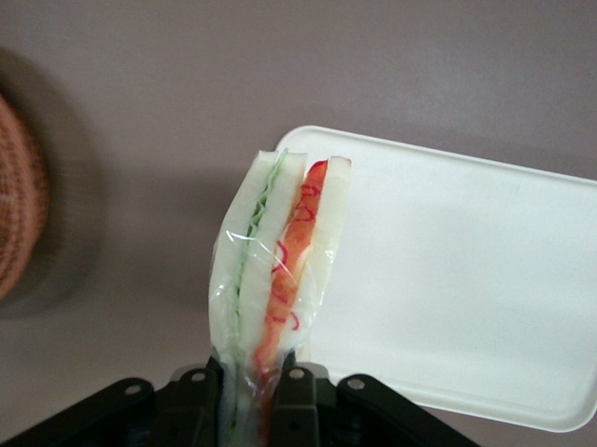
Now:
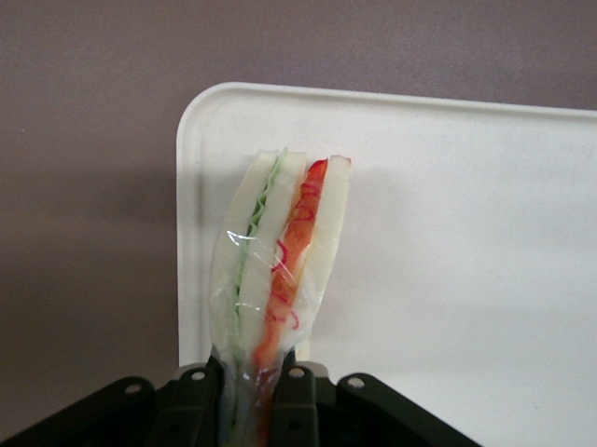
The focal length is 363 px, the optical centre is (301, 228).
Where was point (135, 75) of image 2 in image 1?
[251, 113]
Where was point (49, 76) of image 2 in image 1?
[198, 108]
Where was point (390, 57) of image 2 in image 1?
[406, 120]
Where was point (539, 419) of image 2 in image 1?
[476, 355]
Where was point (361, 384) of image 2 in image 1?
on the gripper
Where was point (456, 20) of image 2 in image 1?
[446, 105]
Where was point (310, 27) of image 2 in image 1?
[361, 98]
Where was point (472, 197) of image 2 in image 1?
[446, 208]
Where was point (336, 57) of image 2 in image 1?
[374, 117]
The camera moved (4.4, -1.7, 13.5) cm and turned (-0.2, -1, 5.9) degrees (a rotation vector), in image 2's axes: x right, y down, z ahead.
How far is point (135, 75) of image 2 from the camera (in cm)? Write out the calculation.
Same point in image 1: (251, 113)
Lens distortion: small
Without the rotation = (251, 113) rotated by (0.2, 1, -5.9) degrees = (246, 117)
Shift in x = 246 − 135 = 111 px
Pixels from centre = 246 − 301 = -55 px
Depth = (focal length × move right − pixels from centre × move ahead) / shift = (363 × 4.4 − (-55) × 13.5) / 111 = (1597.2 − (-742.5)) / 111 = 2339.7 / 111 = 21.1 cm
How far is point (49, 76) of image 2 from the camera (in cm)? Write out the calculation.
Same point in image 1: (198, 108)
Lens distortion: small
Without the rotation = (198, 108) rotated by (0.2, 1, -5.9) degrees = (193, 118)
Shift in x = 193 − 49 = 144 px
Pixels from centre = 193 − 301 = -108 px
Depth = (focal length × move right − pixels from centre × move ahead) / shift = (363 × 4.4 − (-108) × 13.5) / 144 = (1597.2 − (-1458)) / 144 = 3055.2 / 144 = 21.2 cm
